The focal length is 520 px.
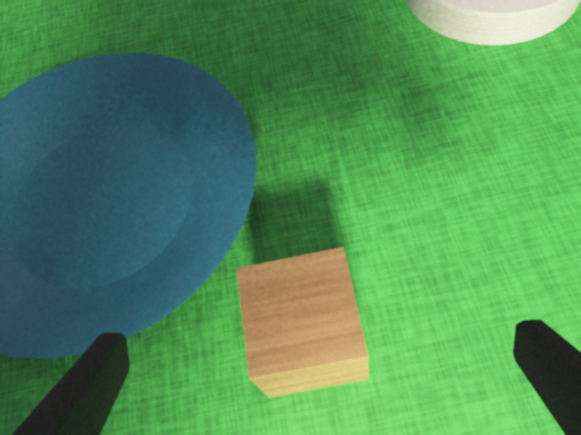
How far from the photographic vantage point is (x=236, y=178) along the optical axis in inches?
10.72

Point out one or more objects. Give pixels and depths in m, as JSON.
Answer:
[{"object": "block", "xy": [301, 323], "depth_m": 0.203}, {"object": "plate", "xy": [114, 197], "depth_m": 0.295}]

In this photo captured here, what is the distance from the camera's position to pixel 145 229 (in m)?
0.28

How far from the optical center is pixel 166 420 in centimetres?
23.8

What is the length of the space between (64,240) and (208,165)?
0.09 meters

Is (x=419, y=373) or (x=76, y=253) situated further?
(x=76, y=253)

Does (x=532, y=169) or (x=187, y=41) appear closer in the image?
(x=532, y=169)

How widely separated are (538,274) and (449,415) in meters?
0.08

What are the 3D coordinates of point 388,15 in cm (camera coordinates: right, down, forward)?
(6.4, -13.2, 33.9)

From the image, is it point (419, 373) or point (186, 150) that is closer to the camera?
point (419, 373)

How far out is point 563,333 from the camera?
0.23 m

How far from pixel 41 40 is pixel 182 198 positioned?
0.620ft

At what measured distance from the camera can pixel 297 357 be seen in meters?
0.20

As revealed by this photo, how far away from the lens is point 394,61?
1.049 feet

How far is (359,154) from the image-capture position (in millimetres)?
291

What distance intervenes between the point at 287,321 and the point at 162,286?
7.8cm

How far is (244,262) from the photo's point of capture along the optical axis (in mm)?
270

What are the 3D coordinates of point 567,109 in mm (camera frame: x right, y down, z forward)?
(153, -60, 286)
